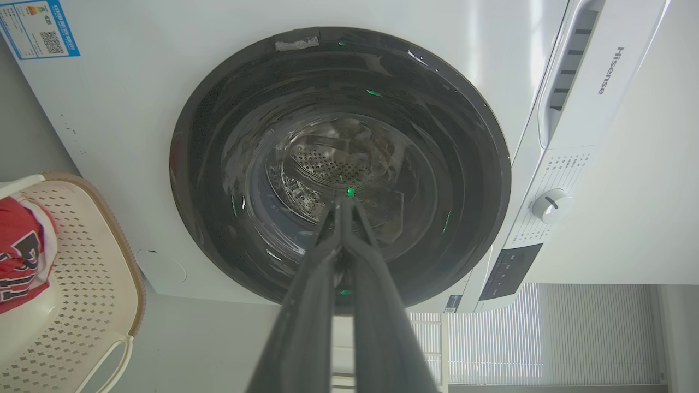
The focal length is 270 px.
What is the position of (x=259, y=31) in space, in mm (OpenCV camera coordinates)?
(-106, -185, 314)

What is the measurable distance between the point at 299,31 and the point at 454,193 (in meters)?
0.295

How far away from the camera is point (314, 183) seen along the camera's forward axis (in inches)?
19.25

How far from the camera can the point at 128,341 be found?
0.419 m

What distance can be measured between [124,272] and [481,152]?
1.905 feet

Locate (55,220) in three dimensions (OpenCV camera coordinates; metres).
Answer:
(-0.439, 0.049, 0.378)

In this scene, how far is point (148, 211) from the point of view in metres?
0.483

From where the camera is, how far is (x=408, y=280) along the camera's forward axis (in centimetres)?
47.9

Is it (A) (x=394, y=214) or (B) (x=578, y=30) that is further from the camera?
(A) (x=394, y=214)

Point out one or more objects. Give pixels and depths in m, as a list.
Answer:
- basket (87, 273): 0.425 m

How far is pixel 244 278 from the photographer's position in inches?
19.52

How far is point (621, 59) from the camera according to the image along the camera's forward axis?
32.0 cm

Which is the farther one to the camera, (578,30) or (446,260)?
(446,260)

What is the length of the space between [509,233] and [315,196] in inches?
13.96

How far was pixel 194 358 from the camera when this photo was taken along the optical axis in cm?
81.4

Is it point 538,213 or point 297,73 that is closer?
point 297,73

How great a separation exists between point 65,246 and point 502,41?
2.261 ft

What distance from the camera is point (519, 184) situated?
0.416m
